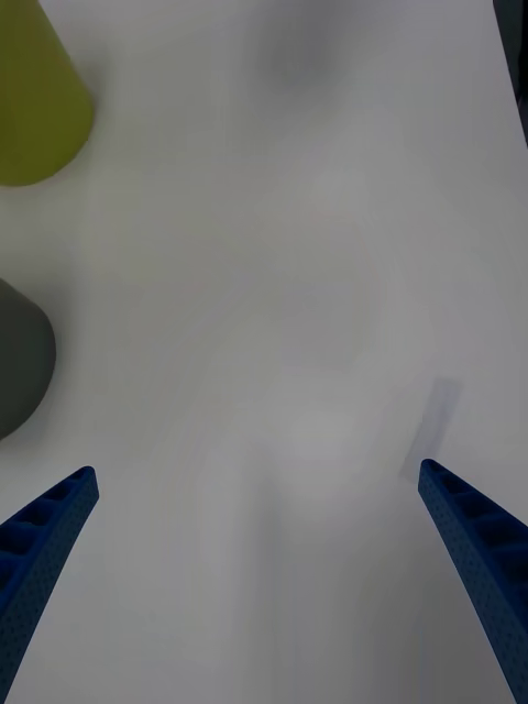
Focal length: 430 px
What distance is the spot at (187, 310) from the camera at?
40 cm, roughly.
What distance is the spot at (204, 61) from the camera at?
50 cm, roughly.
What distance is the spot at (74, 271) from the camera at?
44 cm, roughly.
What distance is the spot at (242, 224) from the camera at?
42 cm, roughly.
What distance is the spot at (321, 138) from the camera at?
43 cm, roughly.
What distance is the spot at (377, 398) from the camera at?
34 cm, roughly.
